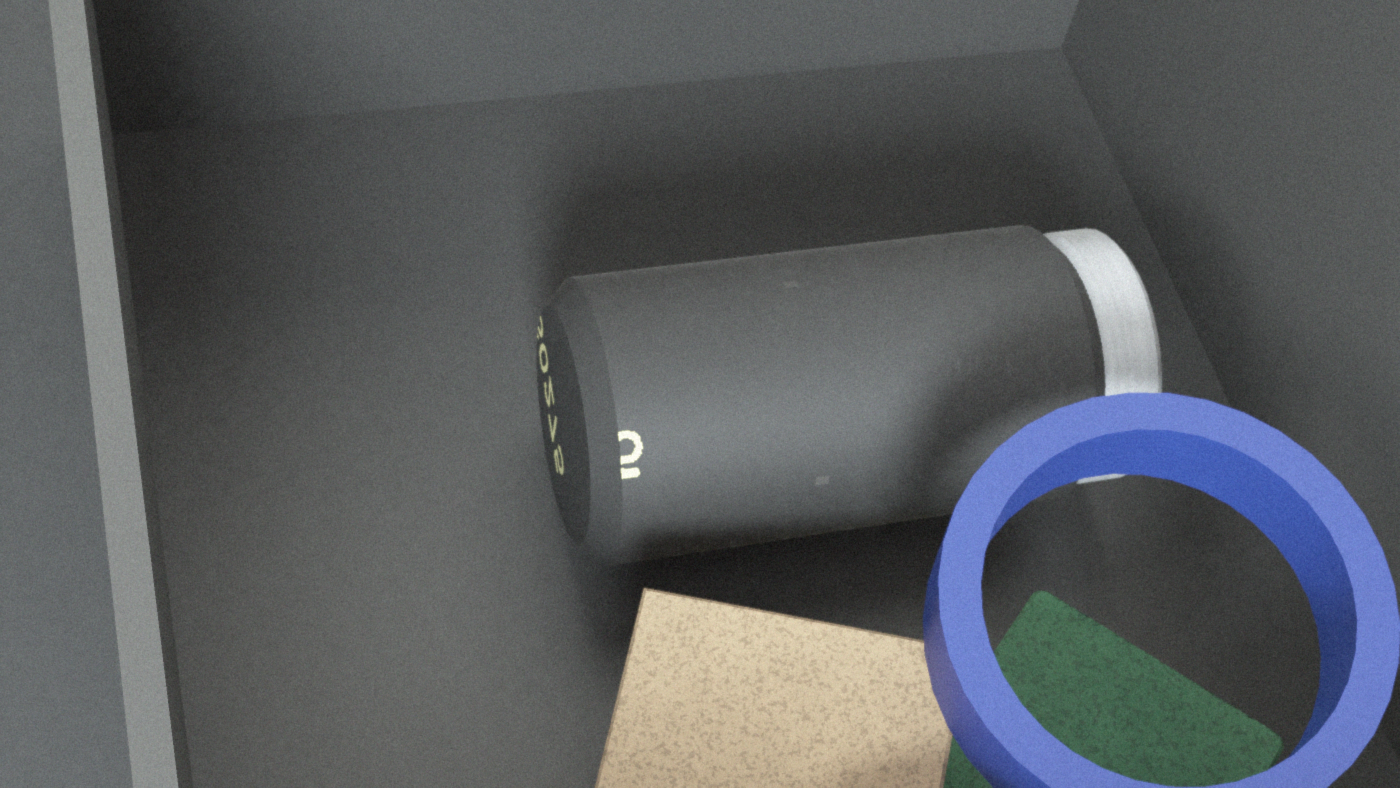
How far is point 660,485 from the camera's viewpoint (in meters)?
0.470

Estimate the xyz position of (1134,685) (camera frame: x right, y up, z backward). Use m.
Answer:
(0.102, -0.068, -0.486)

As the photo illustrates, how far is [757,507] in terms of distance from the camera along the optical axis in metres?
0.482

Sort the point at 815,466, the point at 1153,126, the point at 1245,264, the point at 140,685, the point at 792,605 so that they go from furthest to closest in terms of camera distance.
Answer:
the point at 1153,126 > the point at 1245,264 > the point at 792,605 > the point at 815,466 > the point at 140,685

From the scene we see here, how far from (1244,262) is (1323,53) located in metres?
0.069

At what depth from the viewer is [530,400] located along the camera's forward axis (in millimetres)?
541

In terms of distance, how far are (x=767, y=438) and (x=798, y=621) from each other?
5.1 cm

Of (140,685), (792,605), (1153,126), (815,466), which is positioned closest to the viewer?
(140,685)

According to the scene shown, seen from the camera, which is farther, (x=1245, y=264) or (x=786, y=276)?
(x=1245, y=264)

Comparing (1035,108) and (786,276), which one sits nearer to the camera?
(786,276)

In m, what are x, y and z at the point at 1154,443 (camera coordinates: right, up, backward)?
(0.096, -0.010, -0.438)

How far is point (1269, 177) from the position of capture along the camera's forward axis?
0.537m

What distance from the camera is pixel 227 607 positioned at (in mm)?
495

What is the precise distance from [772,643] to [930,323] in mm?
92

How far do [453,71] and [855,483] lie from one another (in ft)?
0.609

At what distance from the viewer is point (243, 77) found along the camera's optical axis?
0.569m

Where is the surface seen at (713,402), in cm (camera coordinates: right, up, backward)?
(0.3, -0.2, -46.9)

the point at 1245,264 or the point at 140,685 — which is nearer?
the point at 140,685

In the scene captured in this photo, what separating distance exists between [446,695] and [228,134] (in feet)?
0.608

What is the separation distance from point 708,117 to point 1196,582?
195 millimetres

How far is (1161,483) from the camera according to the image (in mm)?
553

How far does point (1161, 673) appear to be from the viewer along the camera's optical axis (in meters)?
0.488

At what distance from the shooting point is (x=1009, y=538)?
536 millimetres
